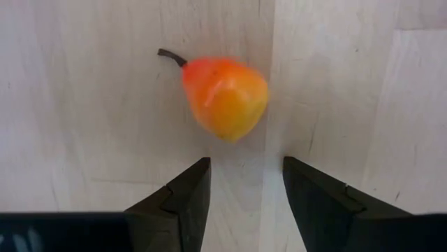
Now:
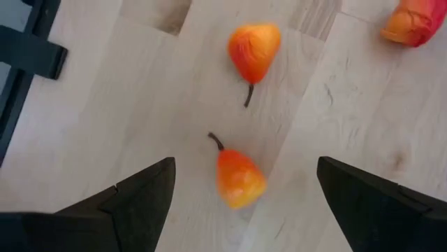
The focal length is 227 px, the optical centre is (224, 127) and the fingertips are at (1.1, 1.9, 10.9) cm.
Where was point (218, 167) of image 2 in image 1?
[186, 89]
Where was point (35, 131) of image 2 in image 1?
out of view
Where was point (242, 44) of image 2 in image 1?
out of view
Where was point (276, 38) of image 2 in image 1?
out of view
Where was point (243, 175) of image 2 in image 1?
[226, 83]
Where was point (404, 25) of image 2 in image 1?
out of view
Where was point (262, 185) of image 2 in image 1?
[262, 87]
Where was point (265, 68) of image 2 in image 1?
out of view
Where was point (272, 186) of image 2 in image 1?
[280, 85]
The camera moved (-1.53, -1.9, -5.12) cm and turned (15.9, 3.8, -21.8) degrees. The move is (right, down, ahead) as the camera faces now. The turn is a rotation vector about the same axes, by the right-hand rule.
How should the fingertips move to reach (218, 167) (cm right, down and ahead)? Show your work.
Same point in image 1: (186, 89)
Lens distortion: small
Without the rotation = (186, 89) rotated by (-15.9, -3.8, 21.8) degrees = (176, 137)
Disparity in x = 176 − 218 = -42 px
Pixels from centre = 176 − 224 = -48 px
Depth = (focal length × move right − pixels from centre × move ahead) / disparity = (227 × (-1.53) − (-48) × (-5.12)) / (-42) = (-347.31 − 245.76) / (-42) = -593.07 / (-42) = 14.1 cm
Right of the camera = (x − centre x) × depth / focal length = (218 − 224) × 14.1 / 227 = -0.4 cm
Down from the camera = (y − centre y) × depth / focal length = (167 − 127) × 14.1 / 227 = 2.5 cm
From the fingertips = (right, down, depth) − fingertips = (-0.4, 2.5, 14.1) − (1.1, 1.9, 10.9) = (-1.5, 0.6, 3.2) cm
Would the fingertips close on that exact spot? no
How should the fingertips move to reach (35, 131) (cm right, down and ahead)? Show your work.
Same point in image 1: out of view, so can't triangulate
Estimated depth ≈ 16.3 cm
Right of the camera ≈ -13.8 cm
Down from the camera ≈ 0.3 cm
From the fingertips = (right, down, depth) − fingertips = (-13.8, 0.3, 16.3) − (1.1, 1.9, 10.9) = (-14.9, -1.6, 5.4) cm
Would the fingertips close on that exact spot? no
